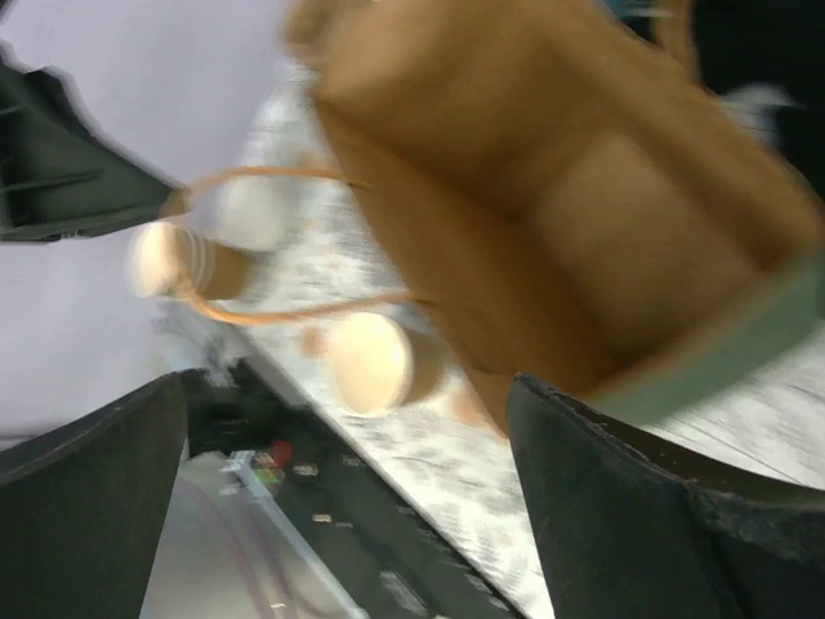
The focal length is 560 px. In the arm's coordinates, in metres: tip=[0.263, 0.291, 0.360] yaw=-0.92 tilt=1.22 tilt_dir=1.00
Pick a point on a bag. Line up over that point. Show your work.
Bag: at (610, 244)
Spot straight below the gripper: (679, 412)
Error right in the picture ≈ -0.027 m
Error up in the picture ≈ 0.126 m
Picture right, in the arm's axes = (cos(yaw), sin(yaw)) = (cos(-0.92), sin(-0.92)) = (0.606, -0.796)
Picture up, in the arm's axes = (-sin(yaw), cos(yaw)) = (0.796, 0.606)
Move = error right × picture right + error up × picture up = -0.027 × (0.606, -0.796) + 0.126 × (0.796, 0.606) = (0.084, 0.098) m
Target = tip + move = (0.263, 0.291) + (0.084, 0.098) = (0.347, 0.389) m
Length of the move = √(0.084² + 0.098²) = 0.129 m
Lined up to begin with (within 0.02 m)? 0.129 ≥ 0.02, so no
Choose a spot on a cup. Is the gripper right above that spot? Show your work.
Cup: at (386, 360)
Spot straight below the gripper: (679, 412)
Error right in the picture ≈ -0.197 m
Error up in the picture ≈ 0.047 m
Picture right, in the arm's axes = (cos(yaw), sin(yaw)) = (cos(-0.92), sin(-0.92)) = (0.606, -0.796)
Picture up, in the arm's axes = (-sin(yaw), cos(yaw)) = (0.796, 0.606)
Move = error right × picture right + error up × picture up = -0.197 × (0.606, -0.796) + 0.047 × (0.796, 0.606) = (-0.082, 0.185) m
Target = tip + move = (0.263, 0.291) + (-0.082, 0.185) = (0.181, 0.476) m
Length of the move = √((-0.082)² + 0.185²) = 0.202 m
Lined up (within 0.02 m)? 0.202 ≥ 0.02, so no
